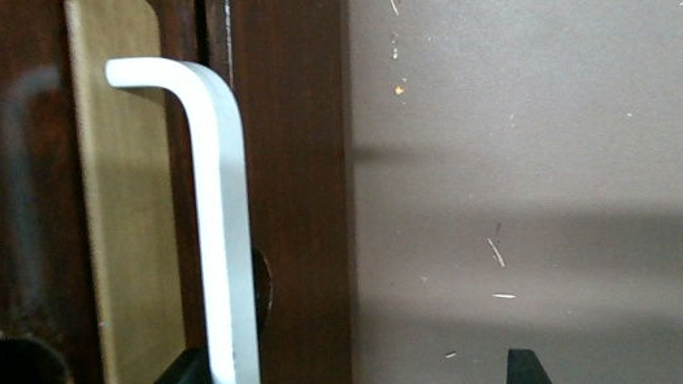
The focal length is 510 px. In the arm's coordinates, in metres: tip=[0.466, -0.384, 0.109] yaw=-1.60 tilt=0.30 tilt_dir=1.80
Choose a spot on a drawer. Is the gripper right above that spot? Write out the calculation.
Drawer: pixel (278, 180)
Where the gripper would land: (435, 251)
Gap right in the image ≈ -0.047 m
Gap up in the image ≈ 0.053 m
Image right, in the arm's axes = (cos(yaw), sin(yaw)) = (cos(-1.60), sin(-1.60)) = (-0.029, -1.000)
Image up, in the arm's axes = (-sin(yaw), cos(yaw)) = (1.000, -0.029)
Move = gap right * image right + gap up * image up = -0.047 * (-0.029, -1.000) + 0.053 * (1.000, -0.029) = (0.054, 0.045) m
Goal = tip + move = (0.466, -0.384) + (0.054, 0.045) = (0.520, -0.339) m
Length of the move = sqrt(0.054^2 + 0.045^2) = 0.070 m
Lined up (within 0.02 m)? 0.070 >= 0.02, so no
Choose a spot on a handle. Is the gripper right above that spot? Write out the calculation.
Handle: pixel (221, 245)
Where the gripper would land: (435, 251)
Gap right in the image ≈ -0.022 m
Gap up in the image ≈ 0.049 m
Image right, in the arm's axes = (cos(yaw), sin(yaw)) = (cos(-1.60), sin(-1.60)) = (-0.029, -1.000)
Image up, in the arm's axes = (-sin(yaw), cos(yaw)) = (1.000, -0.029)
Move = gap right * image right + gap up * image up = -0.022 * (-0.029, -1.000) + 0.049 * (1.000, -0.029) = (0.050, 0.021) m
Goal = tip + move = (0.466, -0.384) + (0.050, 0.021) = (0.516, -0.363) m
Length of the move = sqrt(0.050^2 + 0.021^2) = 0.054 m
Lined up (within 0.02 m)? 0.054 >= 0.02, so no
